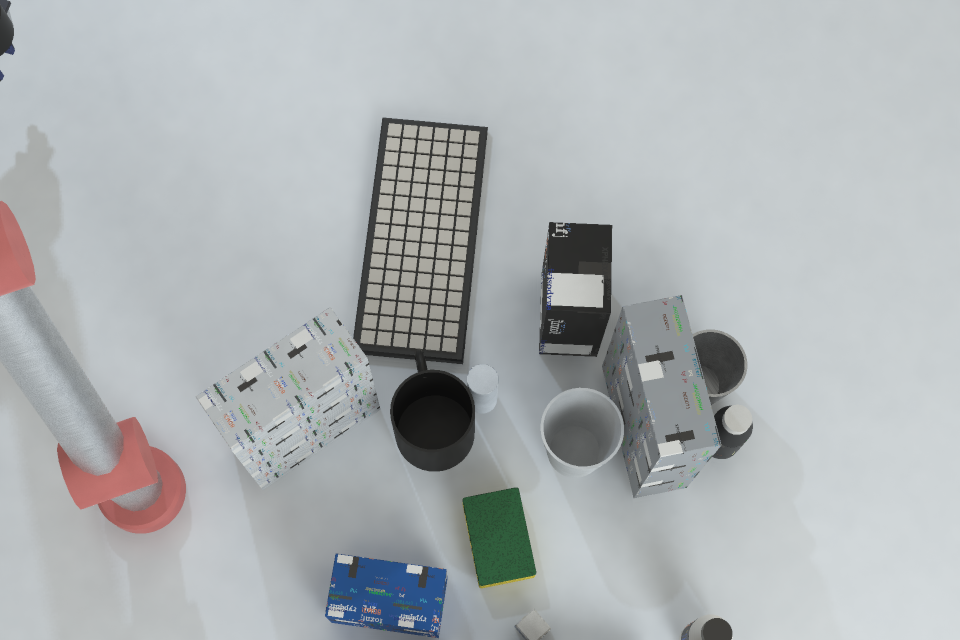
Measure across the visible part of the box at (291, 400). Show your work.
Physical span ~ 16.0 cm
Edge pixels: (228, 443), (363, 352)
Span in pixels = sqrt((363 - 228)**2 + (443 - 352)**2) = 163 px
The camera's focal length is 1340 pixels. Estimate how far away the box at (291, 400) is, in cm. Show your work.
Depth = focal length * physical span / span in pixels = 1340 * 16.0 / 163 = 131.5 cm
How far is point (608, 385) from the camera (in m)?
1.537
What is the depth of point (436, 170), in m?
1.620
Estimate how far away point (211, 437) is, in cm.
153.0
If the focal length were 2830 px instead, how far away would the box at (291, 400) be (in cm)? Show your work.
Depth = focal length * physical span / span in pixels = 2830 * 16.0 / 163 = 277.8 cm
